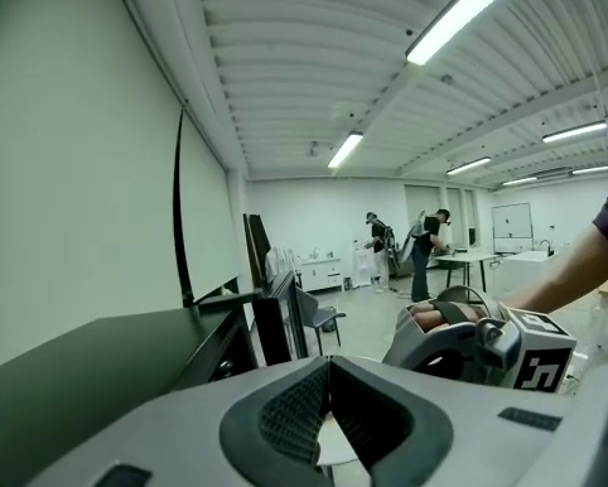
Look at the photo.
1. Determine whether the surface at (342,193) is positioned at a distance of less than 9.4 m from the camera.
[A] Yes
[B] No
A
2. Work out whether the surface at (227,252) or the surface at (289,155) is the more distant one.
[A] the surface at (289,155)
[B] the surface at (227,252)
A
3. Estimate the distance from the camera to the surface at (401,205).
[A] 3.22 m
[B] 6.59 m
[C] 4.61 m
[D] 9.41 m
C
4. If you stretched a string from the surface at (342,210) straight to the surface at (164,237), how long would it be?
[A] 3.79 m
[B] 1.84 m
A
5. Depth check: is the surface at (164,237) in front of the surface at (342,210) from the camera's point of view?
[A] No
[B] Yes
B
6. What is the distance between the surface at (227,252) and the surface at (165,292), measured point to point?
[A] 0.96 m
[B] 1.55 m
B
